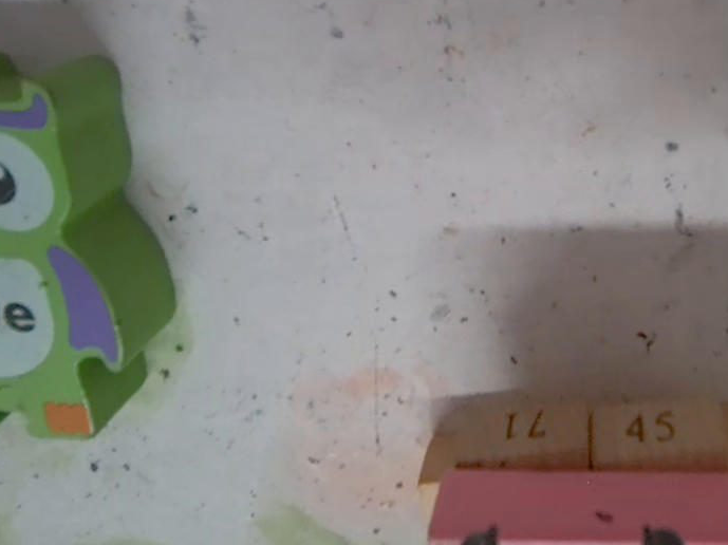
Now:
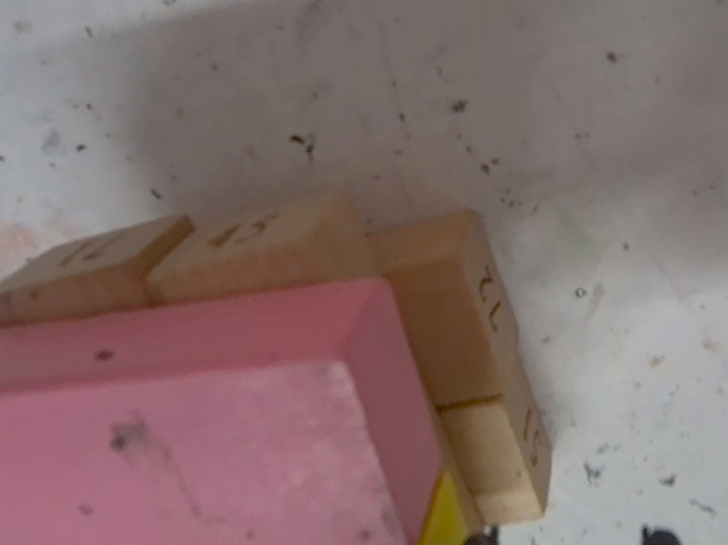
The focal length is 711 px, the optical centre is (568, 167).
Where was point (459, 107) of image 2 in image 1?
out of view
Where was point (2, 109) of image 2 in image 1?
[409, 284]
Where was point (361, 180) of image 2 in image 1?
[682, 369]
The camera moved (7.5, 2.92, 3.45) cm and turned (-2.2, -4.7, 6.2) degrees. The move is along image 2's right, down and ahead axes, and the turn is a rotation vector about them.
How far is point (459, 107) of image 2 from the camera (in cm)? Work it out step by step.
Same point in image 1: out of view, so can't triangulate
Estimated depth ≈ 11.2 cm
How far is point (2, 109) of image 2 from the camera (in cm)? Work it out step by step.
Same point in image 1: (409, 284)
Lens distortion: small, but non-square pixels can throw off triangulation
Estimated depth ≈ 11.8 cm
